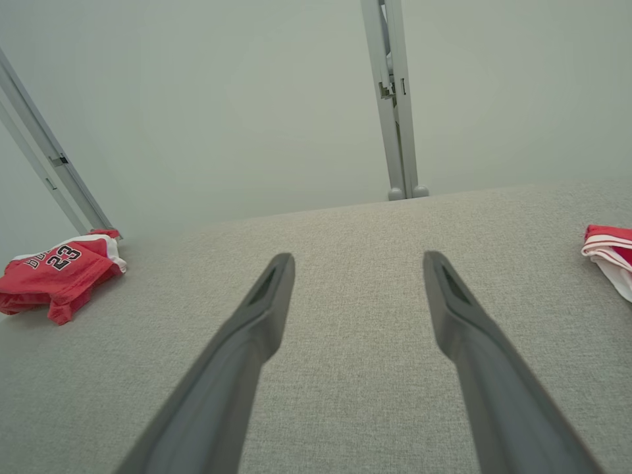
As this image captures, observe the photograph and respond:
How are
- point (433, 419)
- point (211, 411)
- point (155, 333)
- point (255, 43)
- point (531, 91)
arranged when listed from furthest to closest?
1. point (255, 43)
2. point (531, 91)
3. point (155, 333)
4. point (433, 419)
5. point (211, 411)

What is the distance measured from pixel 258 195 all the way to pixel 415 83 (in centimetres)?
52.3

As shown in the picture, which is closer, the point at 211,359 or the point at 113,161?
the point at 211,359

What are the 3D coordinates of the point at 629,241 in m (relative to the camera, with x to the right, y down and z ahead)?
(0.279, 0.004, 0.259)

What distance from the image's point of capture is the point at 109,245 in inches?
20.41

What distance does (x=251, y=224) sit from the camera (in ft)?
1.85

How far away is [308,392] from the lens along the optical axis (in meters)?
0.26

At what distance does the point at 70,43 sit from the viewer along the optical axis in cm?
85.1

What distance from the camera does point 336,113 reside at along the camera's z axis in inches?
31.22

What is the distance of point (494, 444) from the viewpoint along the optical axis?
5.7 cm

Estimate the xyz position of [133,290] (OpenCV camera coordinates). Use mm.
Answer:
(-248, 73, 465)

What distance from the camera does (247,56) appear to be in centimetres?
77.4

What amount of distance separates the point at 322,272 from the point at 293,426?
0.17 metres

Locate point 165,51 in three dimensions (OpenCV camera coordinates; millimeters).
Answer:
(-364, -451, 812)

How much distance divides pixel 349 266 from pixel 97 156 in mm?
1000

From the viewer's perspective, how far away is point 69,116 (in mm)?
973

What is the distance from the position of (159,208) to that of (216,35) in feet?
1.86

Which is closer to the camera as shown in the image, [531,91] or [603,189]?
[603,189]

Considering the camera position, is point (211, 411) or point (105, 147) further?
point (105, 147)

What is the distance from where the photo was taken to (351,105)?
2.538 feet

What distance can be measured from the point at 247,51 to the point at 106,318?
0.64 metres

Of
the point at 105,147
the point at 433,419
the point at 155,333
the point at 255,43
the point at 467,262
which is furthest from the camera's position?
the point at 105,147

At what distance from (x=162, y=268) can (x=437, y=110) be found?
0.65 metres
